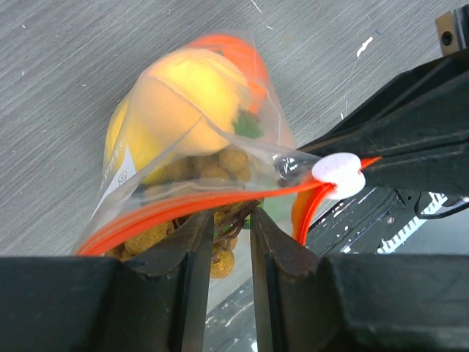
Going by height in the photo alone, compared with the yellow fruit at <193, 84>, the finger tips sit lower.
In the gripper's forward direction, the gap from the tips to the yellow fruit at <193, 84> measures 3 in.
